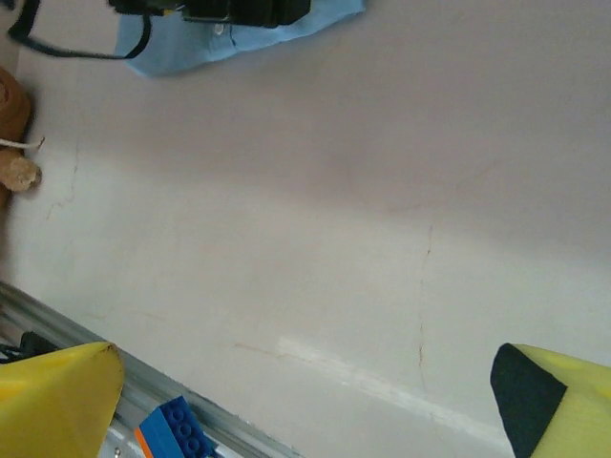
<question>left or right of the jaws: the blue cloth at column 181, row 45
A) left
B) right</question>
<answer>A</answer>
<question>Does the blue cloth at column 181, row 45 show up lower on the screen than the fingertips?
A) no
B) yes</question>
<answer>A</answer>
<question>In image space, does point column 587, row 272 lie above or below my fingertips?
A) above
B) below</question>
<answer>A</answer>
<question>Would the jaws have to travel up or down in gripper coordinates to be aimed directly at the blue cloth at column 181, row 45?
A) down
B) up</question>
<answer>B</answer>
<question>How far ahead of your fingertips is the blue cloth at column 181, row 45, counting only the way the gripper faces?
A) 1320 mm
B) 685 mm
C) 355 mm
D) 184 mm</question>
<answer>C</answer>
